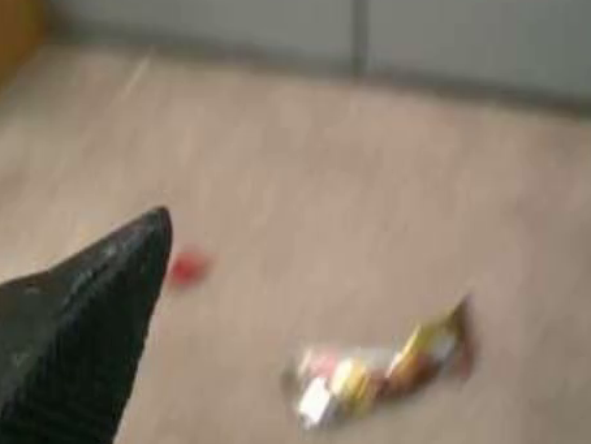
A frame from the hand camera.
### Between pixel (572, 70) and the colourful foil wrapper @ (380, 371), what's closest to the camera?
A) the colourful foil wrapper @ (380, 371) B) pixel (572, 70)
A)

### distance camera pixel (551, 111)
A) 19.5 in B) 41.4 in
B)

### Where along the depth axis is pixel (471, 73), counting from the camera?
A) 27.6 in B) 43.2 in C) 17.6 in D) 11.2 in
B)

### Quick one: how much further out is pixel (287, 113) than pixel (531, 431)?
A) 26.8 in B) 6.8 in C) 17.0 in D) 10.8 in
C)

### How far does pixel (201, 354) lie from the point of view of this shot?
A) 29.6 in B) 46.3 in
A)

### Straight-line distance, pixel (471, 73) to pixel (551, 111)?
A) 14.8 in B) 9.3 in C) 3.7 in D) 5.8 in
D)

